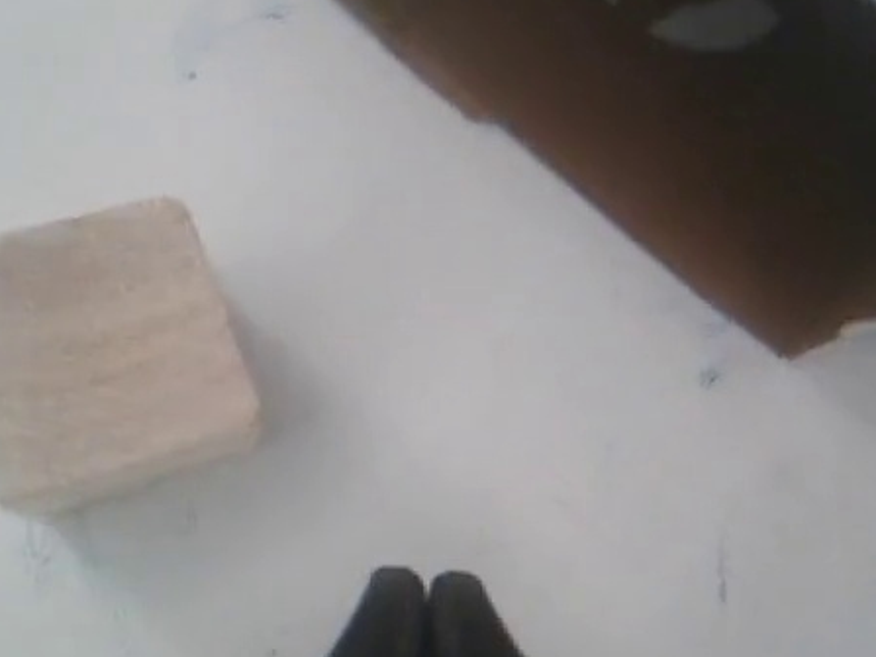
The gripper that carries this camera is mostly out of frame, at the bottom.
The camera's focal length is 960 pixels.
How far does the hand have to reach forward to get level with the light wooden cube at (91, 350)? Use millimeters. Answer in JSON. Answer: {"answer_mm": 105}
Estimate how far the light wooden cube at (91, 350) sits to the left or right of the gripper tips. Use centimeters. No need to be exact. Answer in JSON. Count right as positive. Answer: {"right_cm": -7}
